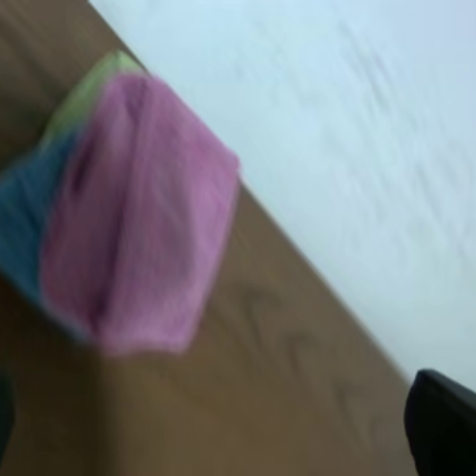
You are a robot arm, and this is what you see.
Prompt: How far does the hand have to reach forward to get level with the blue cloth near [19, 197]? (Unit: centimeters)
Response: roughly 14.2 cm

Prompt: Please say distance from gripper finger tip until the green cloth near [79, 97]. (Unit: centimeters)
Response: roughly 27.2 cm

Prompt: My fingers vs the blue cloth near [19, 197]: how far apart, left to right? (Unit: centimeters)
Response: 9.8 cm left

